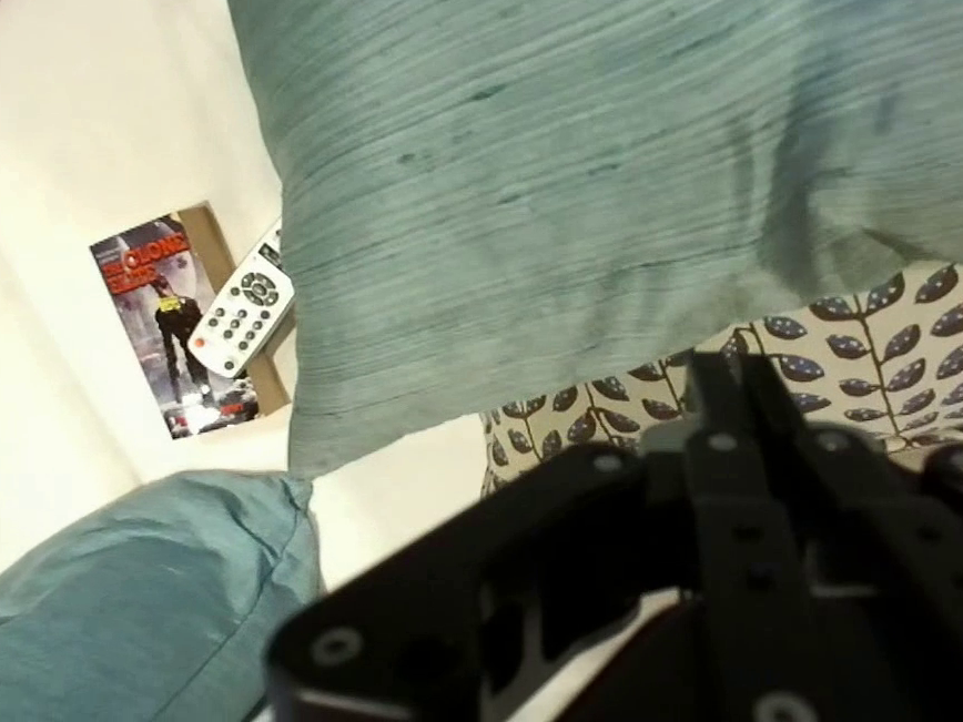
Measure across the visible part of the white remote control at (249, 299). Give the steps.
Real size ≈ 4.9 cm
Edges: (225, 283), (280, 321)
Apparent size = √((280 − 225)² + (321 − 283)²) = 67 px
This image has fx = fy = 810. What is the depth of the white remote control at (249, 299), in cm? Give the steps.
Depth = focal length × real size / apparent size = 810 × 4.9 / 67 = 59.2 cm
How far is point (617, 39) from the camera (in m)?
0.194
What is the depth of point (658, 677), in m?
0.083
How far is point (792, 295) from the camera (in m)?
0.218
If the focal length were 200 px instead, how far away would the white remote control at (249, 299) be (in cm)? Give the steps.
Depth = focal length × real size / apparent size = 200 × 4.9 / 67 = 14.6 cm
